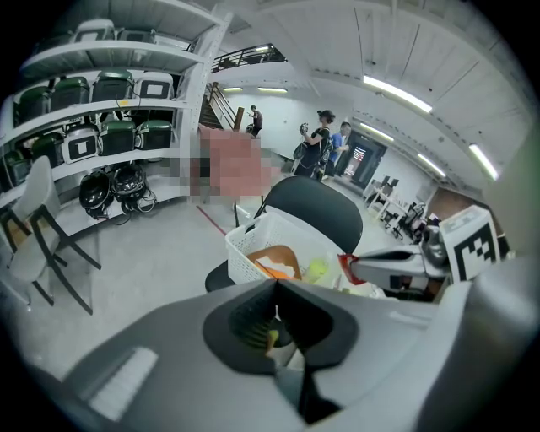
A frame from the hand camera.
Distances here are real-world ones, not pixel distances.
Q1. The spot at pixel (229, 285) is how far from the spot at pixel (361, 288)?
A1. ~1338 mm

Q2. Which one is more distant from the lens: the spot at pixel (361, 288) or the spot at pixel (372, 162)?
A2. The spot at pixel (372, 162)

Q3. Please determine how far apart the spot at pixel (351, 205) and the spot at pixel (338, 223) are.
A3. ~89 mm

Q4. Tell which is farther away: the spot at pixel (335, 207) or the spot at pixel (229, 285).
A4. The spot at pixel (335, 207)

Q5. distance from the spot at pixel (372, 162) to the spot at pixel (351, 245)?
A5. ~6130 mm

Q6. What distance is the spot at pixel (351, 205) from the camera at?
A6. ~467 mm

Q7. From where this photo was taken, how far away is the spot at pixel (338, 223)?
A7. ~480 mm

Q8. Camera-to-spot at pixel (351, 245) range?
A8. ~451 mm

